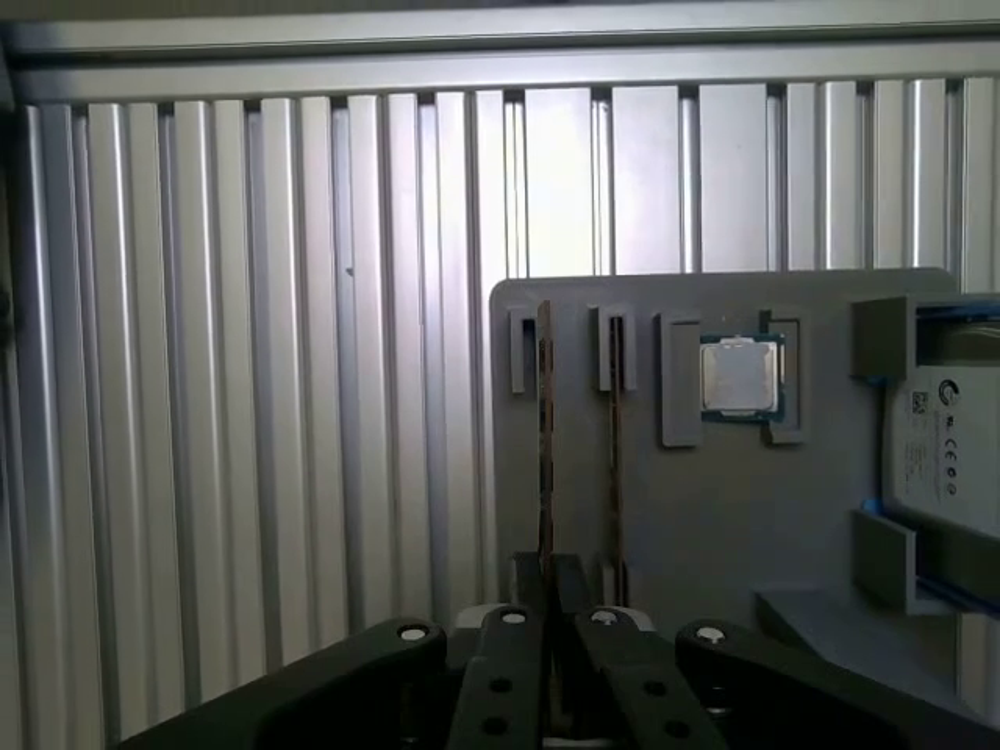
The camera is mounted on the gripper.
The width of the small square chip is 0.033 m.
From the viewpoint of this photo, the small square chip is 0.263 m away.
